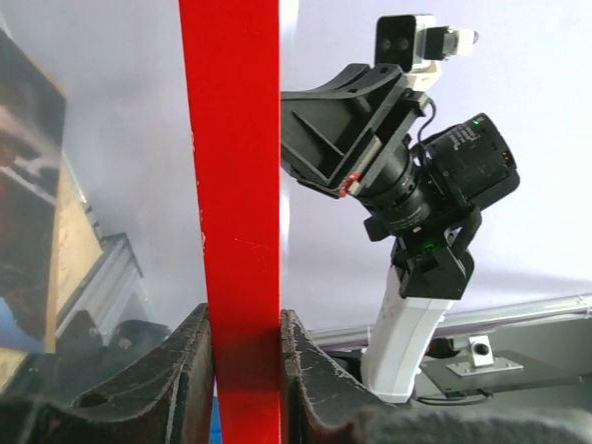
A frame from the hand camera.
range to the red bar located at (232, 27) from gripper tips:
9 cm
